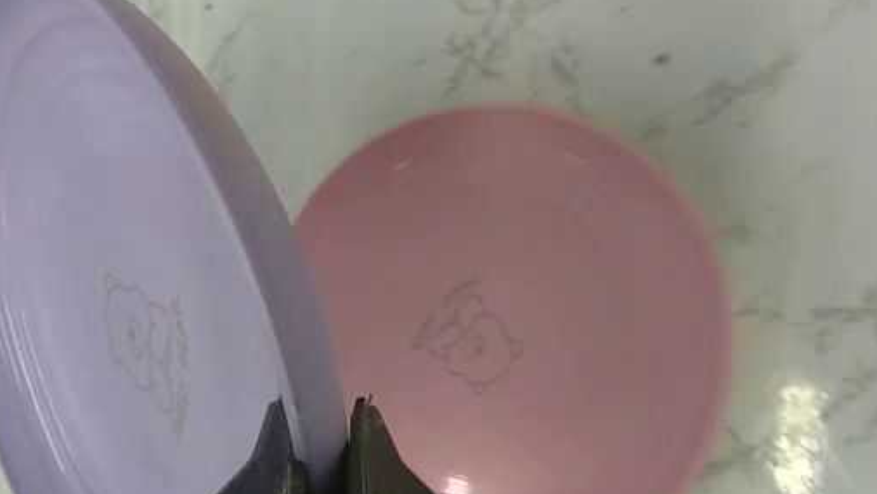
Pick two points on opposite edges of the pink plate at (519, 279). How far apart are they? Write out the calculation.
Real size ≈ 18.3 cm
Edge pixels: (376, 141), (683, 486)
Apparent size = √((683 − 376)² + (486 − 141)²) = 462 px
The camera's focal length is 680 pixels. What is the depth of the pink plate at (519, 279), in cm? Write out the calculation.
Depth = focal length × real size / apparent size = 680 × 18.3 / 462 = 26.9 cm
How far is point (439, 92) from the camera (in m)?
0.32
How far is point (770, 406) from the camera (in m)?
0.26
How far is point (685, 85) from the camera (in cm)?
26.9
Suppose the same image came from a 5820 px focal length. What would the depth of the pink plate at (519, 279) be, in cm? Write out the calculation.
Depth = focal length × real size / apparent size = 5820 × 18.3 / 462 = 230.5 cm
